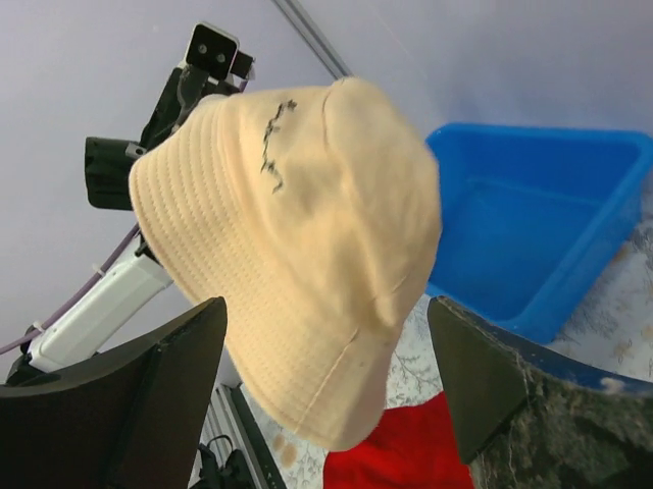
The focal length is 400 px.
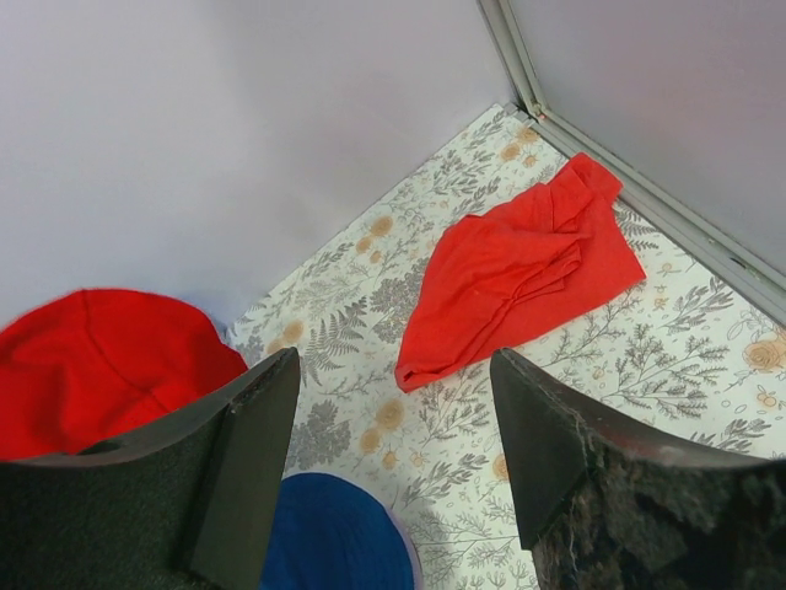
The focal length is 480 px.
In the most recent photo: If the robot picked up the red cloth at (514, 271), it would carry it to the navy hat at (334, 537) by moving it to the left in the frame.
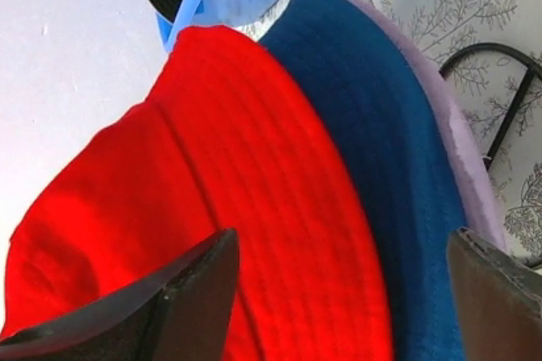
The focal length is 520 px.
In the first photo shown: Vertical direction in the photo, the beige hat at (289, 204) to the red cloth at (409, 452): down.
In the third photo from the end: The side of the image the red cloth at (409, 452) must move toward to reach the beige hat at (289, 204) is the left.
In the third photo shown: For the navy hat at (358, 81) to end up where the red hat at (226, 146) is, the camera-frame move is 4.9 centimetres to the left, 2.6 centimetres down and 1.0 centimetres back.
